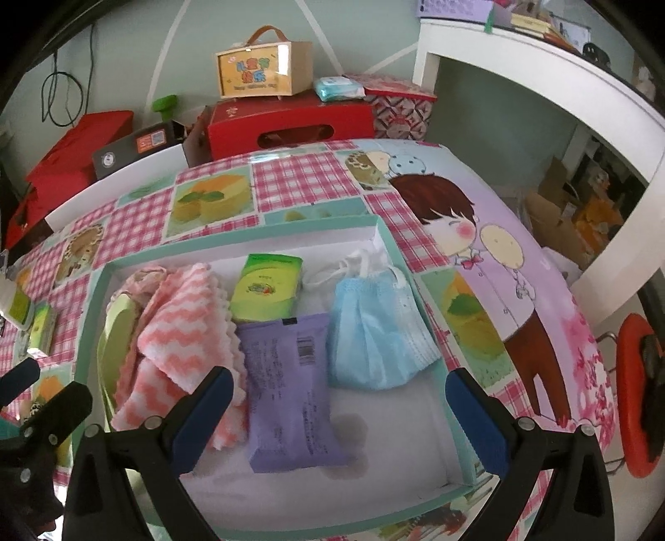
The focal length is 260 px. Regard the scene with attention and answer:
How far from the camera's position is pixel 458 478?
12.6cm

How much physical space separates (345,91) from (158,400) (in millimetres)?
568

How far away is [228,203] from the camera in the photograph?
273 mm

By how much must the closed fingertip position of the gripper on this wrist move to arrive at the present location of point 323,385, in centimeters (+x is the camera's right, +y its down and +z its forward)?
(-0.9, 1.8, 1.5)

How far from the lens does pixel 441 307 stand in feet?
0.67

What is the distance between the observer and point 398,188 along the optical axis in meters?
0.30

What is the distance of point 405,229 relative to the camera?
0.26 m

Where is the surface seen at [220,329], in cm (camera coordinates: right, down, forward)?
(-7.3, 2.3, 14.8)

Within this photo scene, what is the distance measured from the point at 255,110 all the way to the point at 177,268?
0.37 meters

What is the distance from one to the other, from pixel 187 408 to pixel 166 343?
0.07 m

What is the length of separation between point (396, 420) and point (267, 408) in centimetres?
8.5

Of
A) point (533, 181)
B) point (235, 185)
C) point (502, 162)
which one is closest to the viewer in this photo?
point (235, 185)

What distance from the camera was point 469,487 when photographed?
11.7 cm

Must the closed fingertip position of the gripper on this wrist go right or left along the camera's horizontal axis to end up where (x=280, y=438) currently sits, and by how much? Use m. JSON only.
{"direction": "left", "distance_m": 0.034}

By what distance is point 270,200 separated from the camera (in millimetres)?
276

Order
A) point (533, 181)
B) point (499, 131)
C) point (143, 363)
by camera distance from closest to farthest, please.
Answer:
point (143, 363)
point (499, 131)
point (533, 181)

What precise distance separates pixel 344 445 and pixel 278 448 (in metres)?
0.04

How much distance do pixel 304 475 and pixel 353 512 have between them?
41 millimetres

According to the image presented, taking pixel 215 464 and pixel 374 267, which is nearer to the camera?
pixel 215 464

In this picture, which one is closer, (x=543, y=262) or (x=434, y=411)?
(x=434, y=411)

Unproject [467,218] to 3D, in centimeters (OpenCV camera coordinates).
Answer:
(15.4, -8.9, 26.4)

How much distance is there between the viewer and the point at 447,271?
22.4 centimetres

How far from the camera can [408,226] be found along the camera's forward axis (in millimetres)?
261

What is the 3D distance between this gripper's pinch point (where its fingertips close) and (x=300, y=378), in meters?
0.03

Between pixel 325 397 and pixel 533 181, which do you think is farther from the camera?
pixel 533 181

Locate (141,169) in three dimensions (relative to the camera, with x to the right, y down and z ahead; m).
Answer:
(-0.352, -0.223, 0.318)

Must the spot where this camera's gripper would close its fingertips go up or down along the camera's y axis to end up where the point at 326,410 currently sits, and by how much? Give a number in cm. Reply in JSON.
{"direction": "down", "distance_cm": 3.3}
